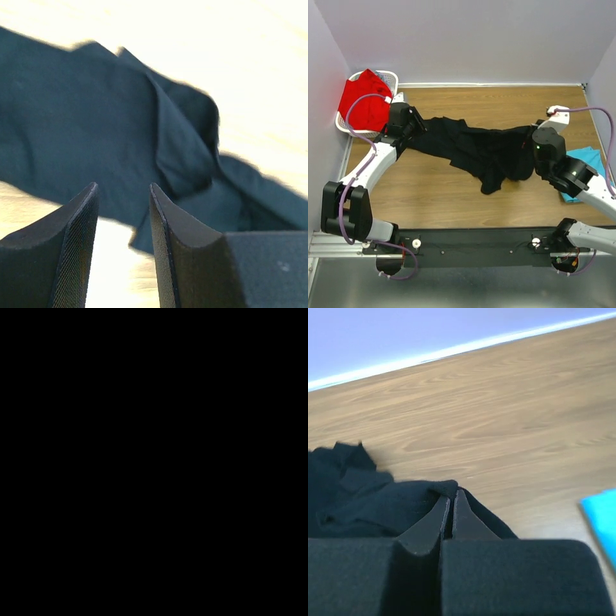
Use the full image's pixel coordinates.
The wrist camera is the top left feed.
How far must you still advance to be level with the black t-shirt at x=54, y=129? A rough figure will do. Roughly 5 in.
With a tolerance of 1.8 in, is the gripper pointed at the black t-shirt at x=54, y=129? No.
